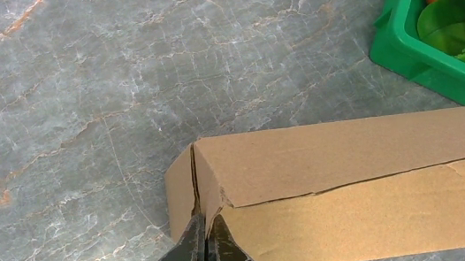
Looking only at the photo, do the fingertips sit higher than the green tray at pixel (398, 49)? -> No.
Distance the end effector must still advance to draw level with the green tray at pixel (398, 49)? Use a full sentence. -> Measured along the approach axis, the fingertips are short of the green tray at pixel (398, 49) by 0.236 m.
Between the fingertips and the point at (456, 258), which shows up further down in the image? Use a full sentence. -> The point at (456, 258) is further down in the image.
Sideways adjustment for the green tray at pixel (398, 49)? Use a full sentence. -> The side-to-side move that centers the gripper on the green tray at pixel (398, 49) is 0.188 m to the right.
